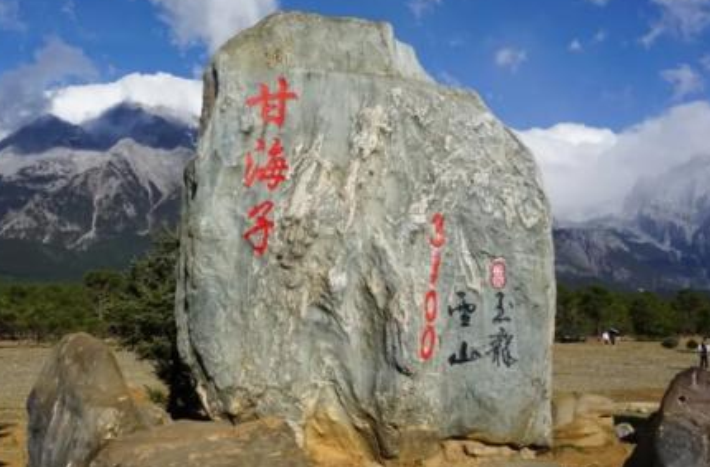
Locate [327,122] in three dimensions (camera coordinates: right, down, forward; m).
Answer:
(-0.51, -2.04, 14.56)

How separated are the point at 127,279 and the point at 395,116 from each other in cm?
1388

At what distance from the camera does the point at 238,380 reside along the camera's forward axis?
13.9 m

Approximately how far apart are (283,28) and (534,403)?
8.31m

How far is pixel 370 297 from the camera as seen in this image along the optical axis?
45.3 ft

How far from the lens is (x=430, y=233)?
14.1m

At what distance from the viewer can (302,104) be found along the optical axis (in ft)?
48.1

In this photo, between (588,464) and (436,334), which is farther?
(588,464)

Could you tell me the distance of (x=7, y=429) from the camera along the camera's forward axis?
73.8ft

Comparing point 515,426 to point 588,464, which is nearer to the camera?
point 515,426

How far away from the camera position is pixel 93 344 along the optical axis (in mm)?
14829

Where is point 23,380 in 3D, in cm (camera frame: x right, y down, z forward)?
(-1835, 814, 4324)

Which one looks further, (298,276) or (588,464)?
(588,464)

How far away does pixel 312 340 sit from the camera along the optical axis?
45.5ft

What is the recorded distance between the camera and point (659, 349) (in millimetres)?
75216

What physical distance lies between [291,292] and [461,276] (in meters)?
3.01

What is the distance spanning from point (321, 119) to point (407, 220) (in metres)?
2.48

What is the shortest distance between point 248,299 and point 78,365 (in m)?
3.52

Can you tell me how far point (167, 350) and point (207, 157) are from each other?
30.7ft

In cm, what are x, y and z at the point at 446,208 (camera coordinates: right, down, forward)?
(162, -44, 1418)

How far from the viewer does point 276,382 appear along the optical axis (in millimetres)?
13773
